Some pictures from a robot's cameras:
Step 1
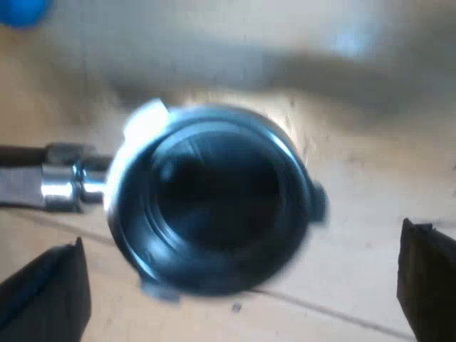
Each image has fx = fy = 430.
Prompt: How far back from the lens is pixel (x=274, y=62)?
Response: about 22.7 cm

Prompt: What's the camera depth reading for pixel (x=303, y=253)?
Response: about 25.7 cm

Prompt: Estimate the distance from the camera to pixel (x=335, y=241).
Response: about 24.8 cm

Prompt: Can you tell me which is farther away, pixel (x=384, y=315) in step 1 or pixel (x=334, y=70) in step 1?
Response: pixel (x=384, y=315) in step 1

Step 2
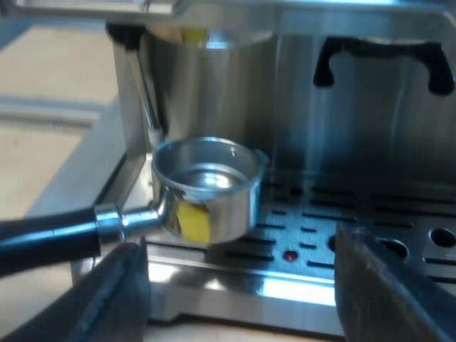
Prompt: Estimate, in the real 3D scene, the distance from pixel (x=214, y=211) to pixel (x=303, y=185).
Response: about 13.6 cm

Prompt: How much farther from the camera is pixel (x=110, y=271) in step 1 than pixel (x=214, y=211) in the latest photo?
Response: 6.2 cm

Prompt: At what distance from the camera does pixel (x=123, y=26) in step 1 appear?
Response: about 24.9 cm

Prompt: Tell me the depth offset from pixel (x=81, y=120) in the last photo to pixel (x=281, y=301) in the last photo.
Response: about -23.4 cm

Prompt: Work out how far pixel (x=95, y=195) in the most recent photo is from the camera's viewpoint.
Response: about 36.3 cm

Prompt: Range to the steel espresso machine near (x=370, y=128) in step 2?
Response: about 35.1 cm

